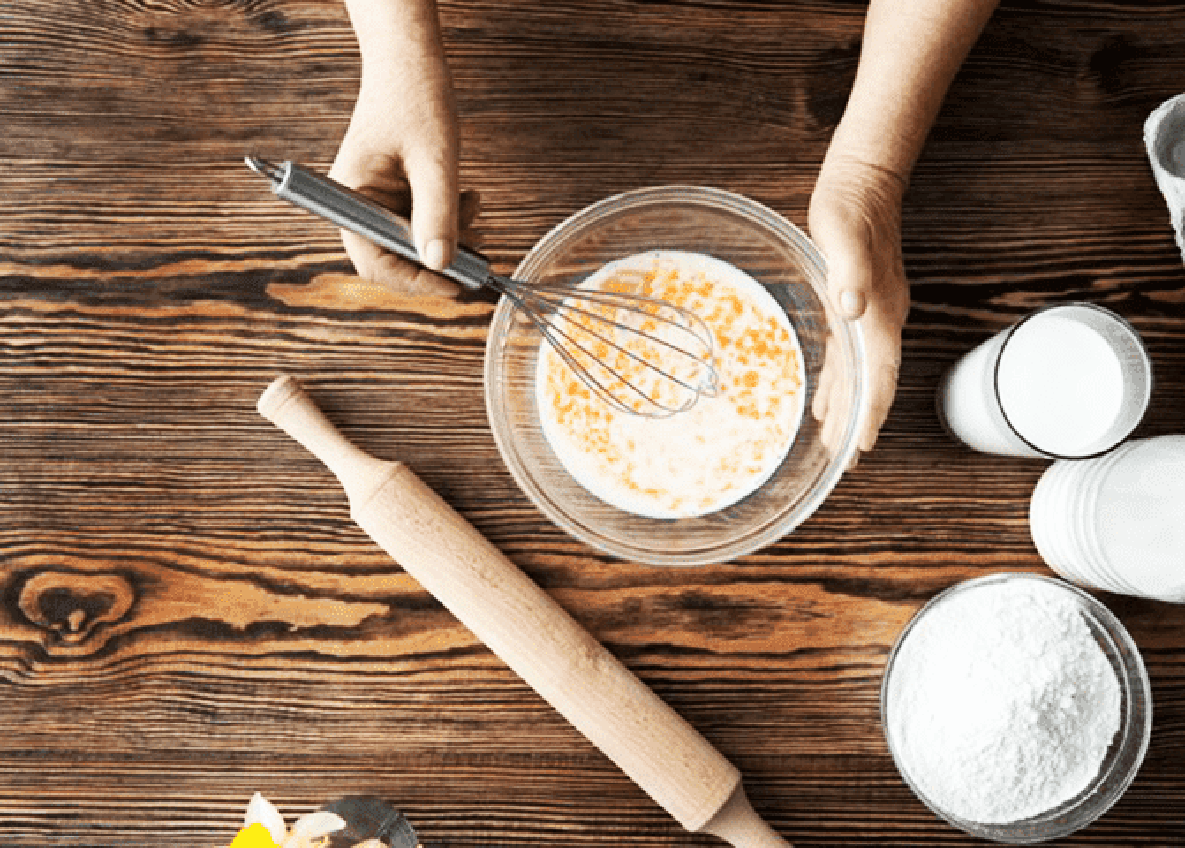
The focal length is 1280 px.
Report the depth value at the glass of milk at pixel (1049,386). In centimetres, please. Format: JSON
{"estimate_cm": 63}
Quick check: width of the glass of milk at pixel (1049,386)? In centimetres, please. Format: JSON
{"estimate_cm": 7}
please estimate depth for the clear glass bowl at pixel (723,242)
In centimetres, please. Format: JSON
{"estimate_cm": 70}
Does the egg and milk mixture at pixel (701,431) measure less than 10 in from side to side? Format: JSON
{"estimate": true}
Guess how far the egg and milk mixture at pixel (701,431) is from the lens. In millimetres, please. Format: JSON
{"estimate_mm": 681}
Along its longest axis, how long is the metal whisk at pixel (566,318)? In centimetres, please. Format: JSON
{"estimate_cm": 28}
